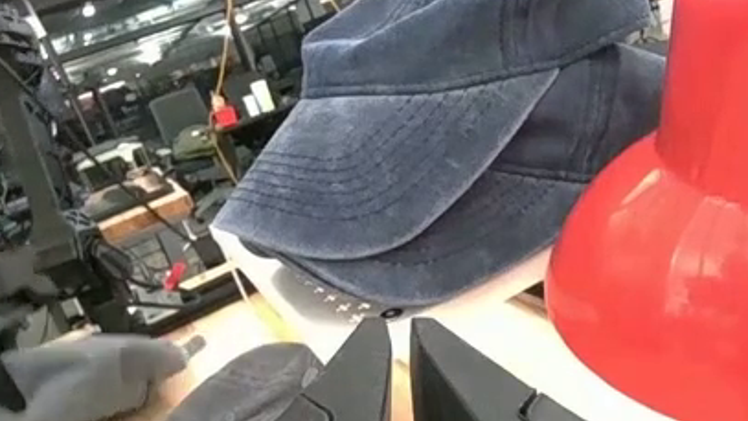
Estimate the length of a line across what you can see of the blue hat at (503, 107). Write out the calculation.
Physical size ≈ 14.5 cm
Edge pixels: (329, 21), (601, 155)
Size in pixels = √((601 - 329)² + (155 - 21)²) = 303 px
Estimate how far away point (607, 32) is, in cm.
23.9
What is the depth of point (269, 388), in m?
0.445
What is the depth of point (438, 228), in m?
0.240
